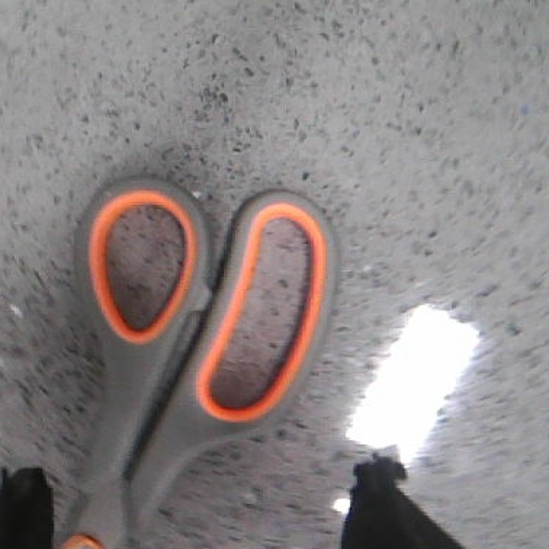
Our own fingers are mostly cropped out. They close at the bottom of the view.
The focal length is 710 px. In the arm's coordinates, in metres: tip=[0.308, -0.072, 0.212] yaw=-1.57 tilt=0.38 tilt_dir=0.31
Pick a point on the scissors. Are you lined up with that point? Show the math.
Scissors: at (188, 342)
Going straight down, the gripper lands at: (228, 436)
Offset right in the image ≈ -0.013 m
Offset up in the image ≈ 0.026 m
Image right, in the arm's axes = (cos(yaw), sin(yaw)) = (cos(-1.57), sin(-1.57)) = (0.001, -1.000)
Image up, in the arm's axes = (-sin(yaw), cos(yaw)) = (1.000, 0.001)
Move = offset right × image right + offset up × image up = -0.013 × (0.001, -1.000) + 0.026 × (1.000, 0.001) = (0.026, 0.013) m
Target = tip + move = (0.308, -0.072) + (0.026, 0.013) = (0.334, -0.059) m
Length of the move = √(0.026² + 0.013²) = 0.029 m
Lined up (within 0.02 m)? 0.029 ≥ 0.02, so no
